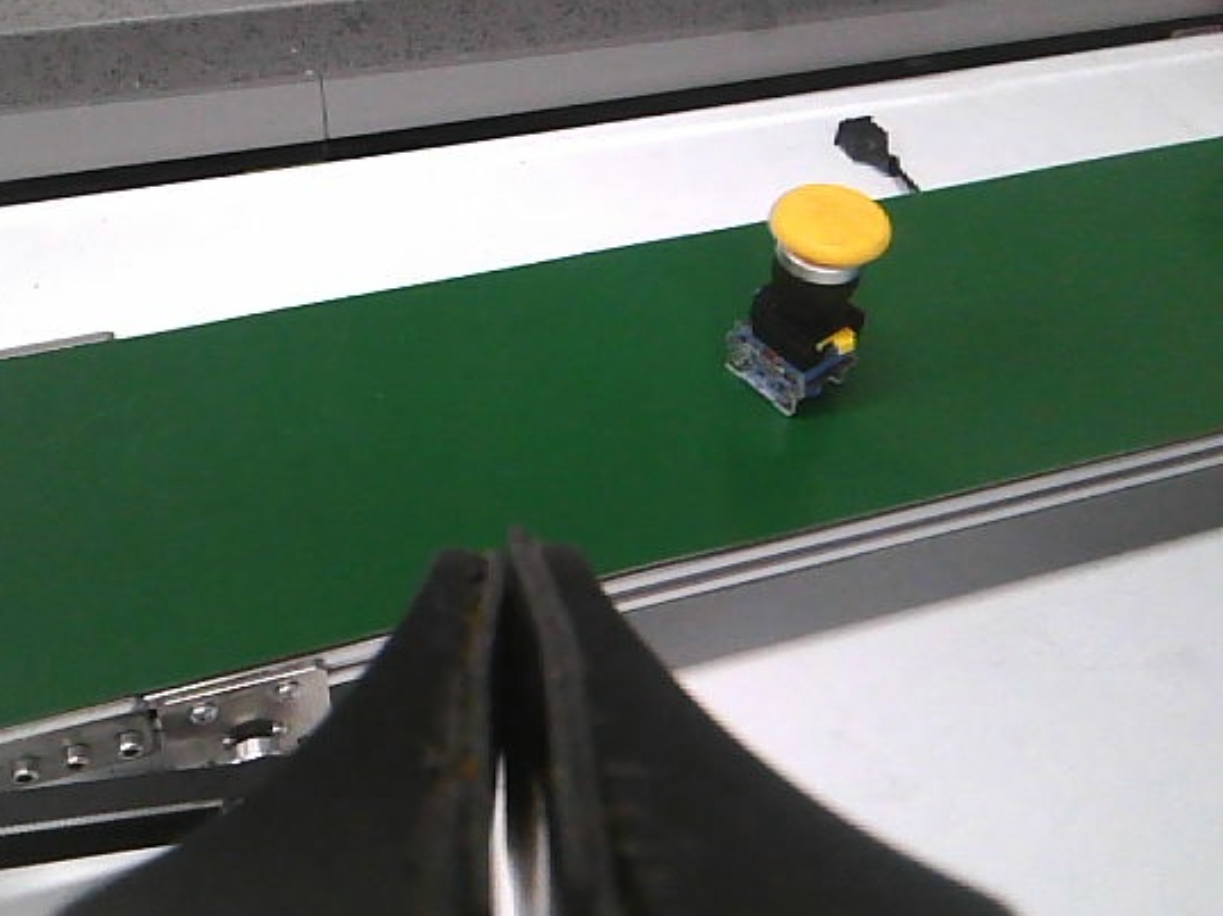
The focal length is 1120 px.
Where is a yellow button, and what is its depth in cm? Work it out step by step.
Pixel: (826, 223)
Edges: (771, 226), (889, 226)
Size in pixels = 889 - 771 = 118 px
Actual size ≈ 3.6 cm
Depth = focal length × actual size / size in pixels = 1120 × 3.6 / 118 = 34.2 cm
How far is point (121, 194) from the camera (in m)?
0.590
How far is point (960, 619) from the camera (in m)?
0.430
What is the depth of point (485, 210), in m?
0.590
